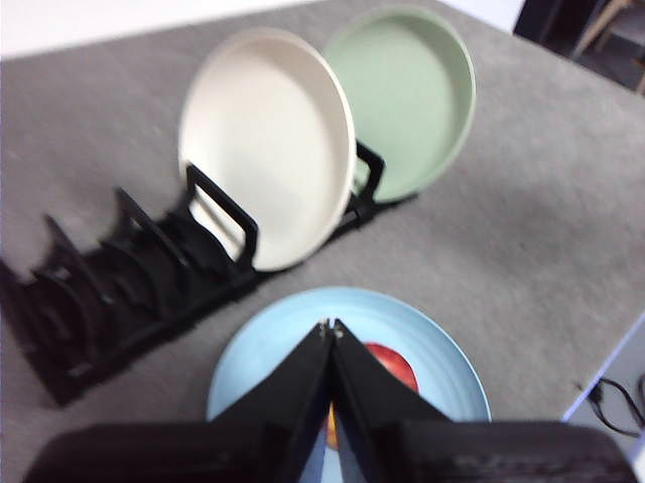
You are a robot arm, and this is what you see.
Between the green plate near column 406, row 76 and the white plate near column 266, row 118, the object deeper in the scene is the green plate.
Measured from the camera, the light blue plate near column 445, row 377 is 36.3 centimeters away.
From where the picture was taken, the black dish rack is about 34.9 centimeters away.
